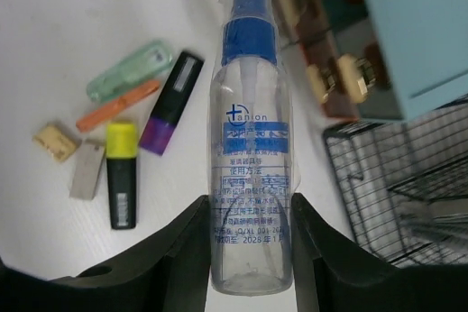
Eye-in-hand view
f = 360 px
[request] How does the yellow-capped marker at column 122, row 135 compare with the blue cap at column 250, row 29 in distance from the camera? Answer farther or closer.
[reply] farther
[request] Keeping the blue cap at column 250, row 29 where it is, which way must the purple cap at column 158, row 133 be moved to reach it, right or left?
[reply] right
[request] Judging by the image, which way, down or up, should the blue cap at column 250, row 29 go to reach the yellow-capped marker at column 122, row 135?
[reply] down
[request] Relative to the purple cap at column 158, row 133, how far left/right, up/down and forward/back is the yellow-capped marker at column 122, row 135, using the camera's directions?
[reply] left 0.032 m, down 0.003 m and back 0.006 m
